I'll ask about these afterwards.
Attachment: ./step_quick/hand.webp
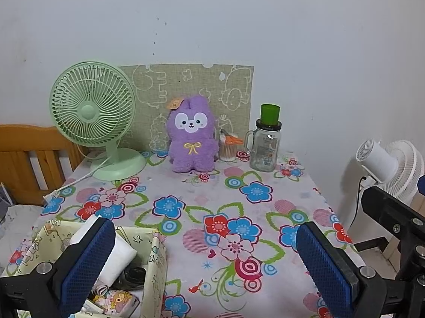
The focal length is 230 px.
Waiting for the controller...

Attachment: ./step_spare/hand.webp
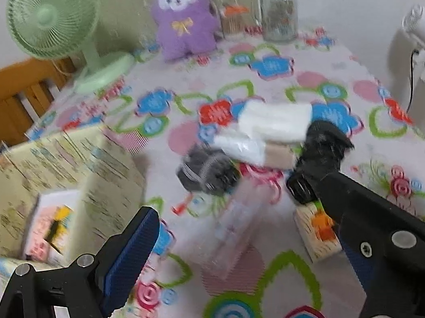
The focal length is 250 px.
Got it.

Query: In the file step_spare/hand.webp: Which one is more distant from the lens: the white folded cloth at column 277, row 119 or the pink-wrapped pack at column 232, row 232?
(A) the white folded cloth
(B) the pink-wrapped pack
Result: A
